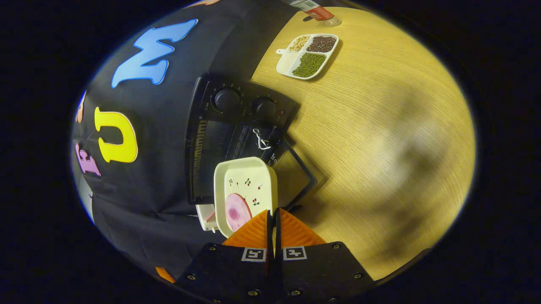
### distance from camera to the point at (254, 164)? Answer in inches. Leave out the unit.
7.1

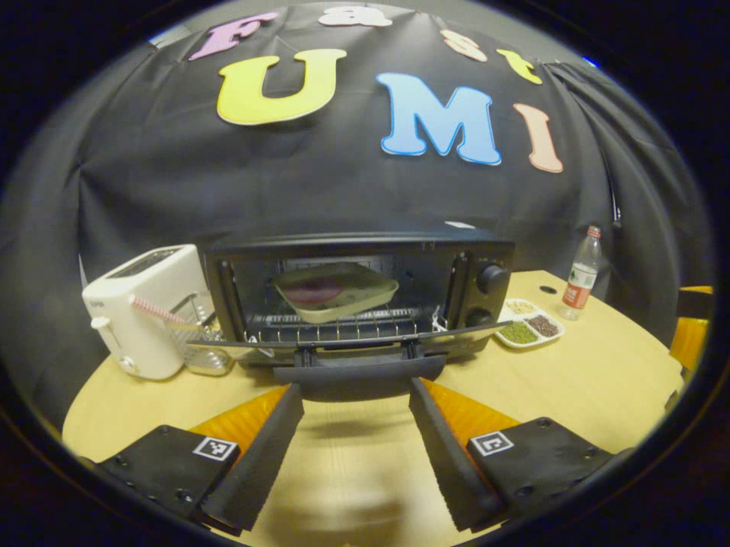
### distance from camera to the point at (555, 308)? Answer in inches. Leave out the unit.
18.0

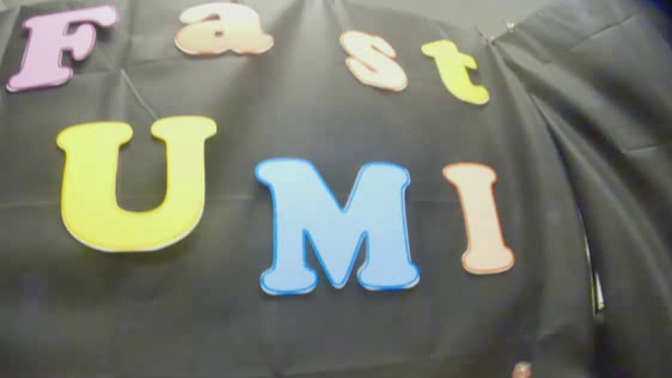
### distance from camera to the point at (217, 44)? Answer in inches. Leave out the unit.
38.0

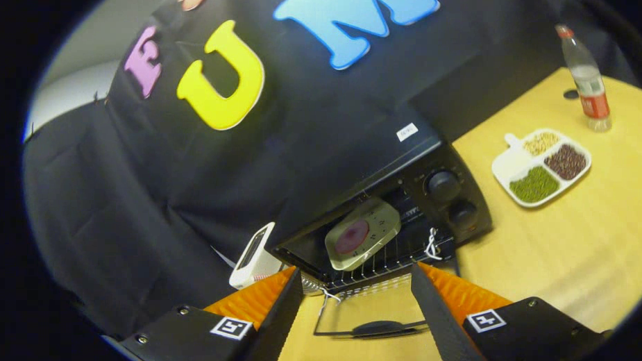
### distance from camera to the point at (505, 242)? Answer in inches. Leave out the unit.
8.5

